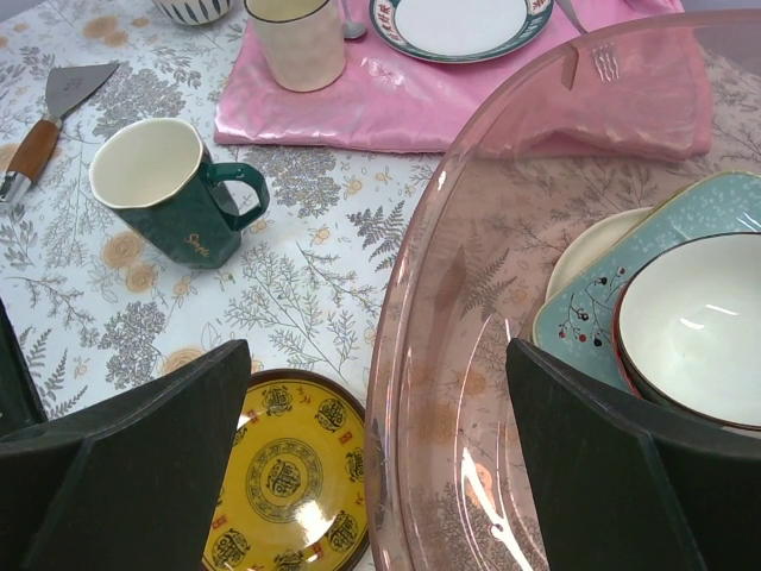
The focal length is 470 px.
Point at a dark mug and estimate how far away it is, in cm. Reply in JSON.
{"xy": [180, 195], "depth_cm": 31.7}
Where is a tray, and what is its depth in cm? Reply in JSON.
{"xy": [703, 220], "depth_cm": 33.2}
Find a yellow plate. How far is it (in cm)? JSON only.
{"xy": [285, 476], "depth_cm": 32.3}
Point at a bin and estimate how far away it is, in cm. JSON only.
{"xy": [452, 309], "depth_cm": 37.5}
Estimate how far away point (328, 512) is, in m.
0.309
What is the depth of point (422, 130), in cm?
42.9
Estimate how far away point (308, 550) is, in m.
0.300
